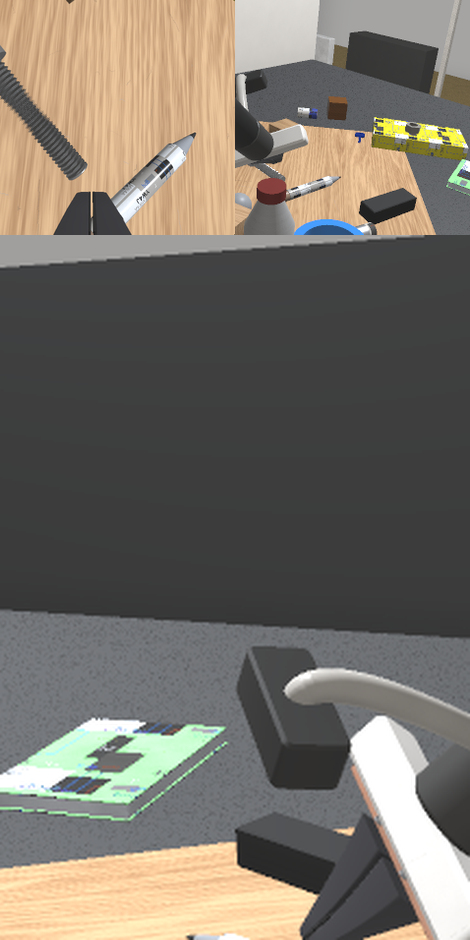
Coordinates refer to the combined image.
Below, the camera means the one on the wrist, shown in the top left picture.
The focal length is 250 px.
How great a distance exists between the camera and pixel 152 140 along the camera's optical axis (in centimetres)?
21.1

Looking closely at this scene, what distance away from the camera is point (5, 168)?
151 millimetres

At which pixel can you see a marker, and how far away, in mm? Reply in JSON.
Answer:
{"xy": [147, 182], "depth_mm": 182}

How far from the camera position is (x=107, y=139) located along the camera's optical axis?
19.0cm

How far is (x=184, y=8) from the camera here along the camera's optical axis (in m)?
0.252

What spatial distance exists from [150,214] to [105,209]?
3.91 inches

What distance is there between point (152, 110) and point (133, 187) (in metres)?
0.067

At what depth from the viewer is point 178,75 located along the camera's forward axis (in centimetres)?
23.5

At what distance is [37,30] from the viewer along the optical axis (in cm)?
17.2

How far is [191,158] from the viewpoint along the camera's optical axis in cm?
22.9

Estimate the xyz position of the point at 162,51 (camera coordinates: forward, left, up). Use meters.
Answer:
(0.230, -0.040, 0.059)

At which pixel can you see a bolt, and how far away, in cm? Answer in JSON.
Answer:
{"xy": [4, 82], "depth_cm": 13.9}

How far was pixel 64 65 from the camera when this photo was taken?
180 millimetres

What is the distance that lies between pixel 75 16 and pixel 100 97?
6.6 centimetres

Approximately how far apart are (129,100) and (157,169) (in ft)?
0.187

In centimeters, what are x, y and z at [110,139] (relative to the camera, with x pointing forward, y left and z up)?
(19.1, 0.6, -1.6)
